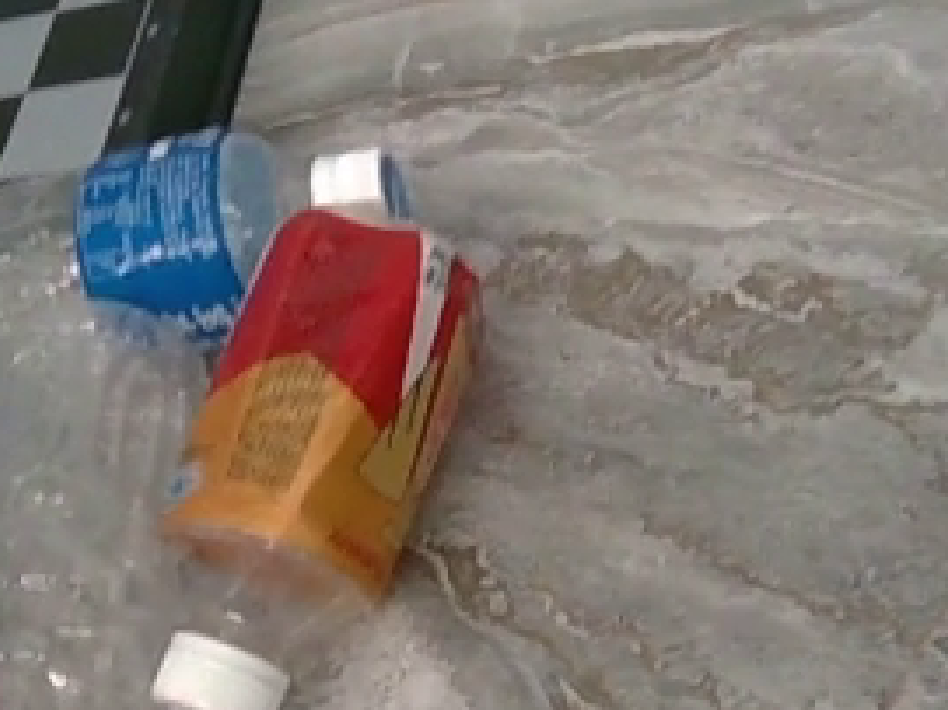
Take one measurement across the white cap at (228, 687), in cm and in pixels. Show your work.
Actual size ≈ 3.0 cm
Opposite edges: (161, 662), (279, 707)
Size in the image = √((279 - 161)² + (707 - 662)²) = 126 px
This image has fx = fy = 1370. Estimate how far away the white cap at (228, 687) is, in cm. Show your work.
Depth = focal length × actual size / size in the image = 1370 × 3.0 / 126 = 32.6 cm
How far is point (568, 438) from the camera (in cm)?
36.7
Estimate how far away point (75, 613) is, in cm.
32.9
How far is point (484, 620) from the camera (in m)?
0.347
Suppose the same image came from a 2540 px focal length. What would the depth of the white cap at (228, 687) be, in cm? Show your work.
Depth = focal length × actual size / size in the image = 2540 × 3.0 / 126 = 60.5 cm
